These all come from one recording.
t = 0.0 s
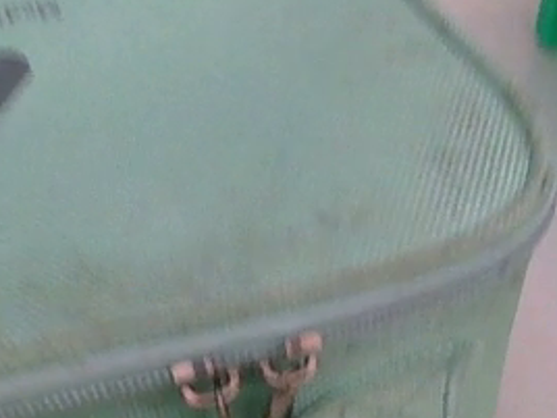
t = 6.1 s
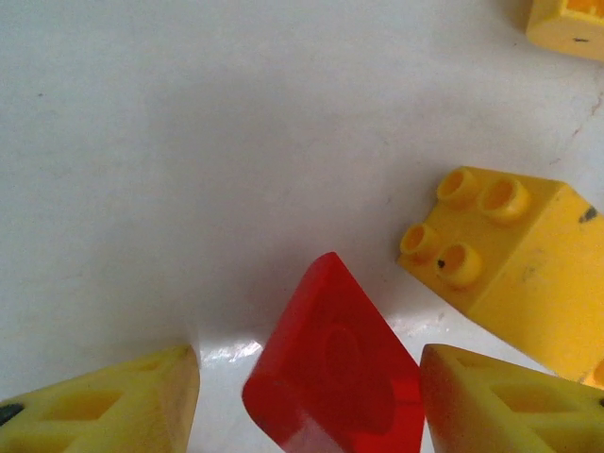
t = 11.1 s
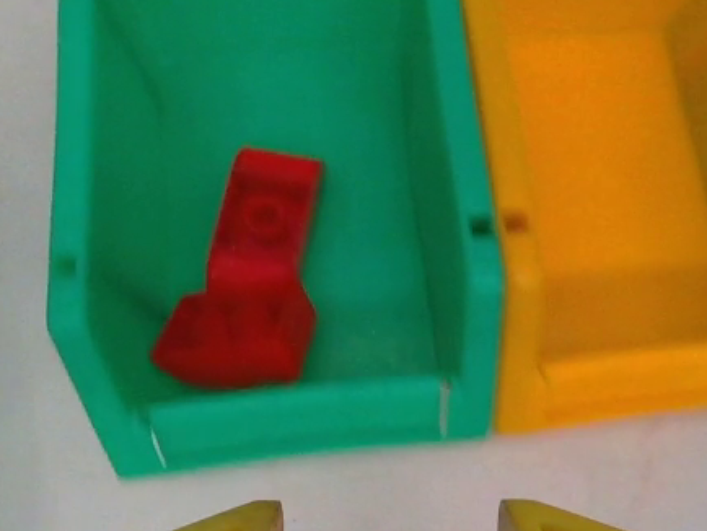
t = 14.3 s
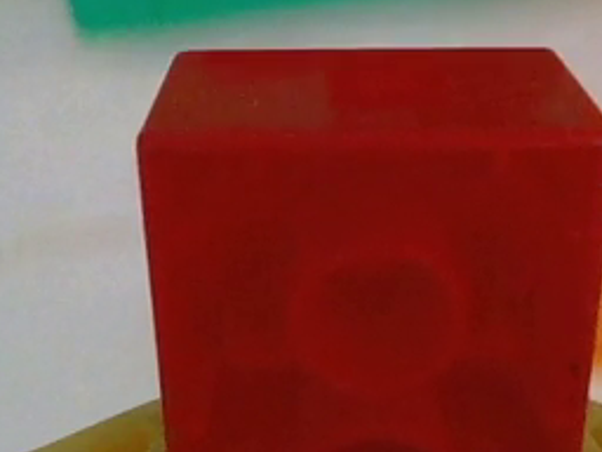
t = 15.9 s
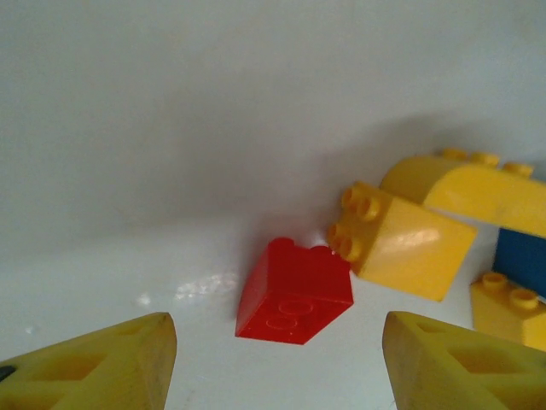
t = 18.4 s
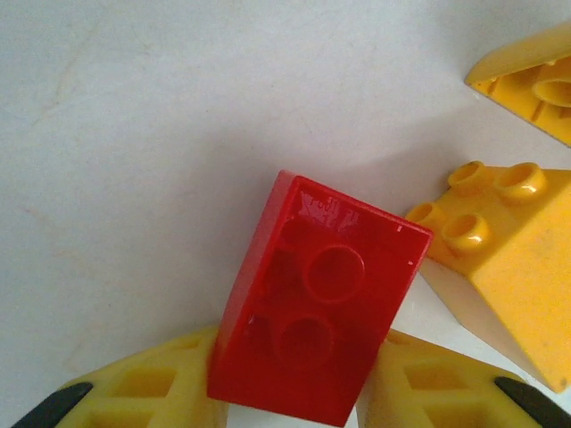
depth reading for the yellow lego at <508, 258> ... 6.8 cm
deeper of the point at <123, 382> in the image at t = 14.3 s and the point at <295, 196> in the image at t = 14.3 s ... the point at <123, 382> in the image at t = 14.3 s
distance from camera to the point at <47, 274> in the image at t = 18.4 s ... 8.3 cm
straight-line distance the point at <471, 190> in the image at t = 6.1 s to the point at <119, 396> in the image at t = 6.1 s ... 8.5 cm
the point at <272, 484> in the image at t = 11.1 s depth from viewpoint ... 23.0 cm
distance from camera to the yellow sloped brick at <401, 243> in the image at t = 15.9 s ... 11.8 cm
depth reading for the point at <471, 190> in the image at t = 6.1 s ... 8.4 cm
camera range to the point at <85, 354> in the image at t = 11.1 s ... 17.3 cm
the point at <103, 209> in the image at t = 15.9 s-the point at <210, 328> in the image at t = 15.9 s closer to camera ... the point at <103, 209> in the image at t = 15.9 s
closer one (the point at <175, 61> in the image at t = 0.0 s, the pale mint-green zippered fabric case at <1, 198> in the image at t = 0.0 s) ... the pale mint-green zippered fabric case at <1, 198> in the image at t = 0.0 s
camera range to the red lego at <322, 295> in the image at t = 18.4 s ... 6.8 cm
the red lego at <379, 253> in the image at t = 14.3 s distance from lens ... 5.9 cm
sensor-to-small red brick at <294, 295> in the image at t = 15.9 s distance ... 11.4 cm
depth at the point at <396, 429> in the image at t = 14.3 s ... 6.4 cm
